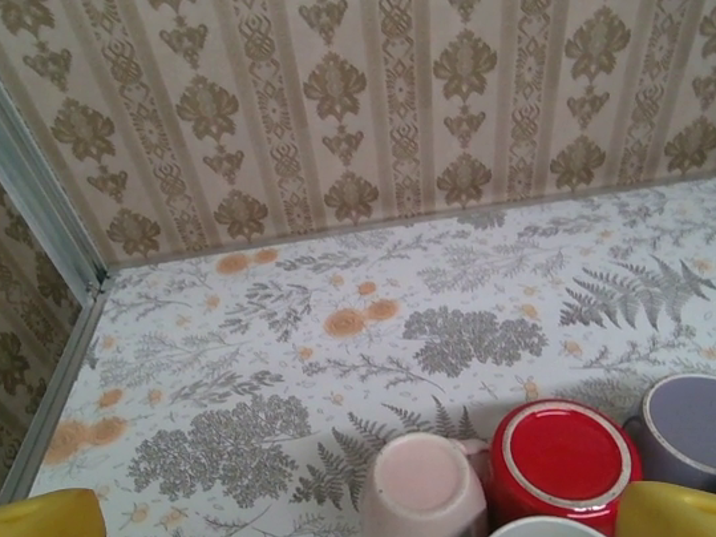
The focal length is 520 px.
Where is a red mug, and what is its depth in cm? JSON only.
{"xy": [563, 461], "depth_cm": 29.3}
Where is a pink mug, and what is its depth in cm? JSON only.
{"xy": [421, 508], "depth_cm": 26.8}
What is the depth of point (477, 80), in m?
0.563
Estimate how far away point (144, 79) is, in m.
0.539
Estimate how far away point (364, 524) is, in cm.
29.8
